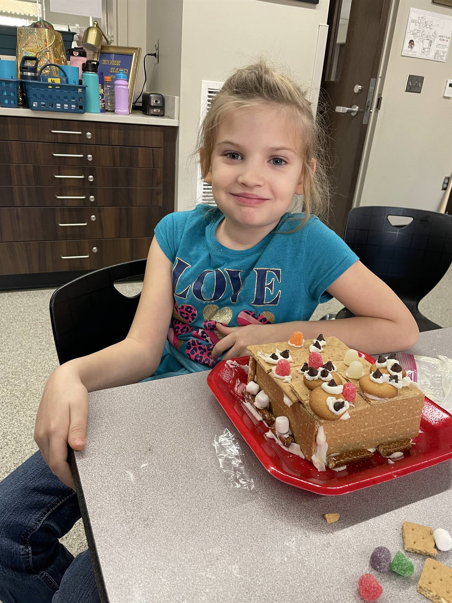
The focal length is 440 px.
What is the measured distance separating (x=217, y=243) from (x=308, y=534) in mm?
614

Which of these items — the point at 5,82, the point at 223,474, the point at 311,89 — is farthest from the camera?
the point at 311,89

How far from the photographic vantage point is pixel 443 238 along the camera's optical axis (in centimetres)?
137

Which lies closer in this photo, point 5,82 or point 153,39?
point 5,82

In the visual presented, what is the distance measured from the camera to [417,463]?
51 centimetres

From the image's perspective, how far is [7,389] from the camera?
5.58 ft

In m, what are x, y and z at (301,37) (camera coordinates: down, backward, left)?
(-1.47, -2.43, -0.42)

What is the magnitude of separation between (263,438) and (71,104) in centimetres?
214

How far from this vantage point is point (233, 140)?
786 mm

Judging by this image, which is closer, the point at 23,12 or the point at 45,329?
the point at 45,329

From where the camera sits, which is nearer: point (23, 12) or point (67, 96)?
point (67, 96)

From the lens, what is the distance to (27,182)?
2260 mm

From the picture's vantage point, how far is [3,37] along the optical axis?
2504 millimetres

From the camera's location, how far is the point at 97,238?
251cm

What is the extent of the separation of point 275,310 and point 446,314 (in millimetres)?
2164

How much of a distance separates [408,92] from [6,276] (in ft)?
9.87

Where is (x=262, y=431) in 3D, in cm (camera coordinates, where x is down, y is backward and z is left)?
(17, -56, -5)

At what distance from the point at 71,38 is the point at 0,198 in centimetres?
109

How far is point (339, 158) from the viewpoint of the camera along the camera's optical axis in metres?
3.30

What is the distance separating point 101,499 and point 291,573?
8.0 inches

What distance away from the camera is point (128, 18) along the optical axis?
283 cm

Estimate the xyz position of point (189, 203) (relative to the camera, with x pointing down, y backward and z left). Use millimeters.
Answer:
(-586, -2613, 217)

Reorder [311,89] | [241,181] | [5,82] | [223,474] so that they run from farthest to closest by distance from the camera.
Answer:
[311,89]
[5,82]
[241,181]
[223,474]
